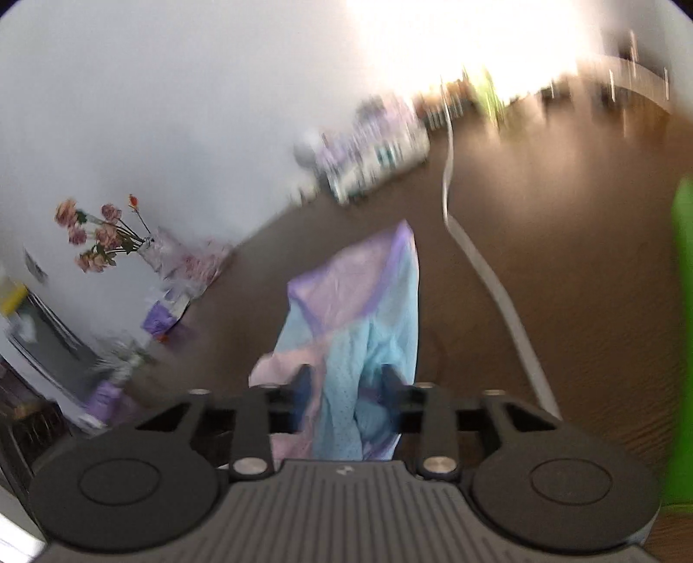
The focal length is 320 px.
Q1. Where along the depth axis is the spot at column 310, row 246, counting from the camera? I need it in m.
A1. 0.49 m

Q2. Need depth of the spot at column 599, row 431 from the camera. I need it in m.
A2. 0.10 m

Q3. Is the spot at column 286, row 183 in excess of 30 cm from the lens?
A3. Yes

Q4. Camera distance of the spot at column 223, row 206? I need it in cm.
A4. 87 cm

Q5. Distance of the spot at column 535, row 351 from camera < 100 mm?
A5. No

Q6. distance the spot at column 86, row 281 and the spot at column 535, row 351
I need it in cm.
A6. 212 cm

